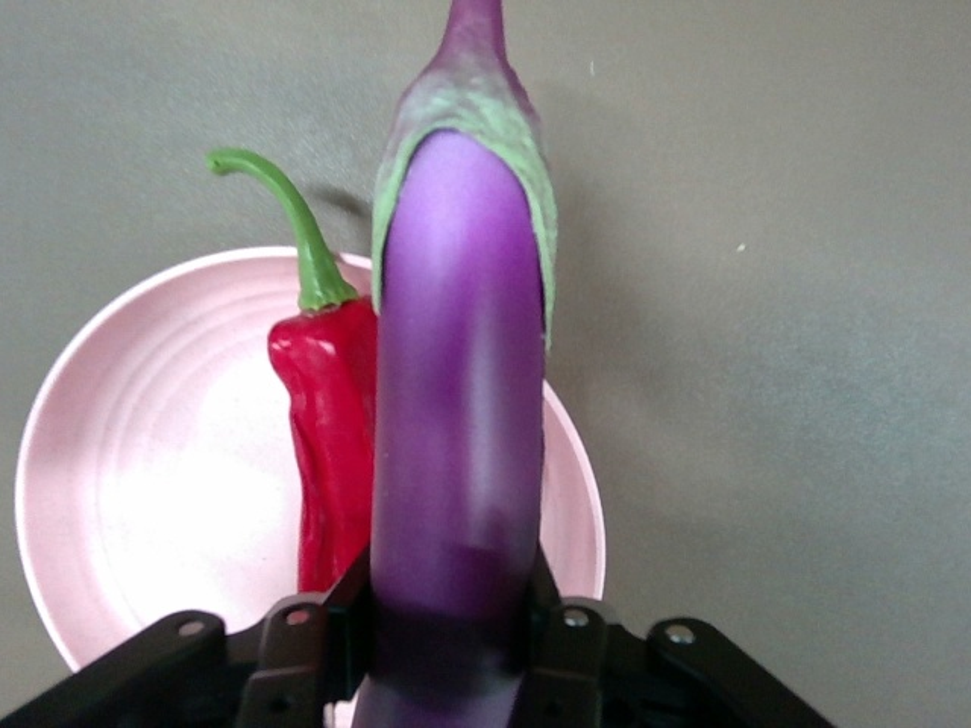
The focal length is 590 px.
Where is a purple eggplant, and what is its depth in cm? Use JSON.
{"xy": [463, 200], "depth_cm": 10.5}
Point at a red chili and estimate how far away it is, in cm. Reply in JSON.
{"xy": [325, 348], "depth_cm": 15.9}
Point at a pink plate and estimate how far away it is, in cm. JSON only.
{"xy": [160, 492], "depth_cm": 21.4}
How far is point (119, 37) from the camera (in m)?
0.193
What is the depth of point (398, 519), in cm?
11.7
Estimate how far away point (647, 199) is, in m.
0.192
